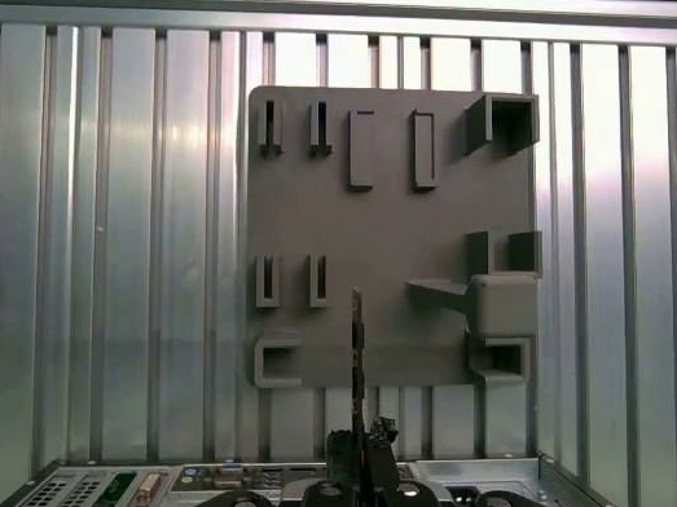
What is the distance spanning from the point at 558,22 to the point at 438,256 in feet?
0.690

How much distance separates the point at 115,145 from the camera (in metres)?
0.363

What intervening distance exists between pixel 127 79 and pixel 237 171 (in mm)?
105

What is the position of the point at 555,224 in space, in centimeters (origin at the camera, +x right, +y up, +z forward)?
(16.5, 2.2, 39.1)

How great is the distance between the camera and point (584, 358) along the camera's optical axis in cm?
39.1

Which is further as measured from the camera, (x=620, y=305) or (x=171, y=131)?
(x=620, y=305)

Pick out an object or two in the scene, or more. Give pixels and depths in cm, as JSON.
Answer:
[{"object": "tray", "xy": [378, 247], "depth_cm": 37.2}]

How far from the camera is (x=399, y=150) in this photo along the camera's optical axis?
37.4 cm

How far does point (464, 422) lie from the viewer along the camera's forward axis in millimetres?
382

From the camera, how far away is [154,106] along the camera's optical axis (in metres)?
0.366

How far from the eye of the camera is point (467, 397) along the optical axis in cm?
38.3

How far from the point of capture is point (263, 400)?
36.9 cm

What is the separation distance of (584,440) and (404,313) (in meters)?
0.169

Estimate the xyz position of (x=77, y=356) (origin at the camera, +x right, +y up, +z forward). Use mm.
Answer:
(-185, -73, 358)

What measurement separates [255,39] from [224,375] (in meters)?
0.248

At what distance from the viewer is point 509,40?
0.393 meters

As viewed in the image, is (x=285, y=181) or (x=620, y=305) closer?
(x=285, y=181)
